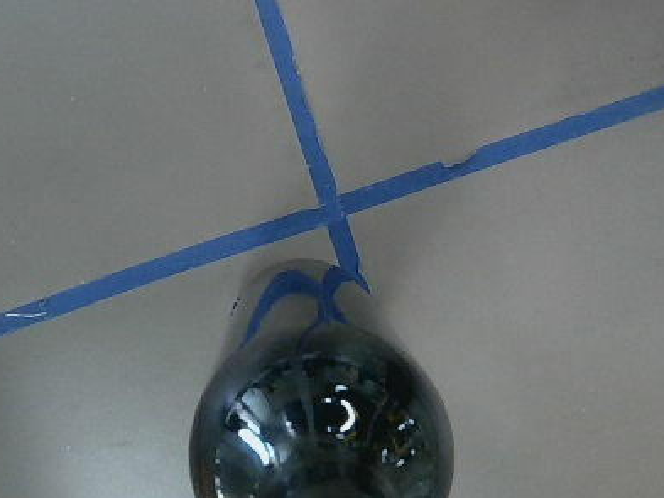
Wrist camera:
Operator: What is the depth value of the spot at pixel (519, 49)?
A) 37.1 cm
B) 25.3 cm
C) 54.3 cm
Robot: A
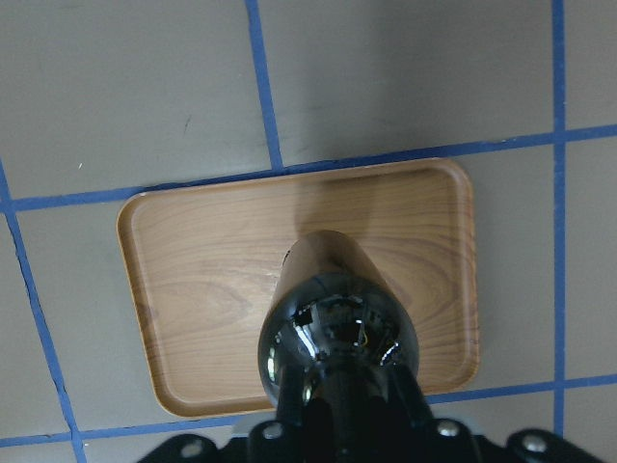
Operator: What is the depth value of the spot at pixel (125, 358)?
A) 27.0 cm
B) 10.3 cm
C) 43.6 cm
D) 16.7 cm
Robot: C
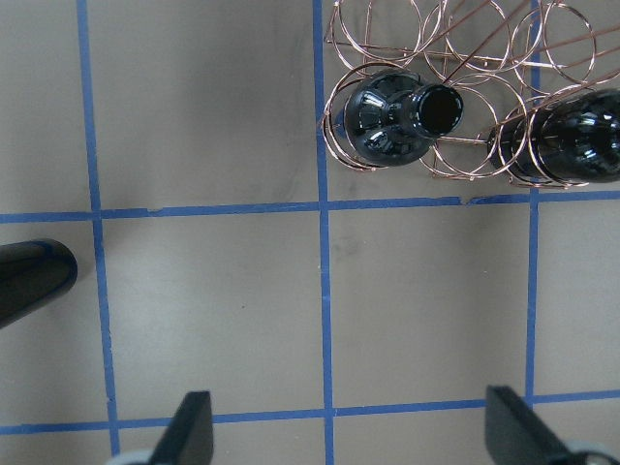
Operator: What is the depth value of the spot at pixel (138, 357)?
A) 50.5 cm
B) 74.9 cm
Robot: A
